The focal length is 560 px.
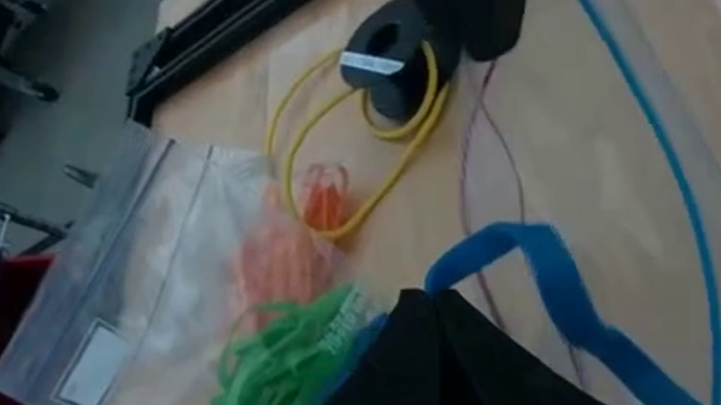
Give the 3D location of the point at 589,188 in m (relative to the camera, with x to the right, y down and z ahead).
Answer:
(0.110, -0.007, 0.262)

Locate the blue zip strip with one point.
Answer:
(563, 286)

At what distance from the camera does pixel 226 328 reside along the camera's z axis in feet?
1.03

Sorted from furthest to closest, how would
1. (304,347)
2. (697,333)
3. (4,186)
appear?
(4,186) > (304,347) > (697,333)

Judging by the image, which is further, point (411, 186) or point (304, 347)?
point (411, 186)

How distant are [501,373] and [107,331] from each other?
11.02 inches

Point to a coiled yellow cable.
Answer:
(337,102)

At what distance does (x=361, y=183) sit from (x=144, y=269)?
5.45 inches

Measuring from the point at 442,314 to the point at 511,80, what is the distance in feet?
0.83

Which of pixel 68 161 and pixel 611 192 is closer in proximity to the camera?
pixel 611 192

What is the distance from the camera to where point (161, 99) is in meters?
0.58

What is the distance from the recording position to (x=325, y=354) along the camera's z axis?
0.943ft

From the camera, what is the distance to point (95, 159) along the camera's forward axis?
2348 millimetres

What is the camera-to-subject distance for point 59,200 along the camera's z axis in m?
2.41

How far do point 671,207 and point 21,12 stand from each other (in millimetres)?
4297

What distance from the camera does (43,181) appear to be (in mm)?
2597

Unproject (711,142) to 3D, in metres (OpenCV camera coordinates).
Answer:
(0.154, -0.026, 0.235)

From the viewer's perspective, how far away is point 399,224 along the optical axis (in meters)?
0.33

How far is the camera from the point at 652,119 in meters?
0.26
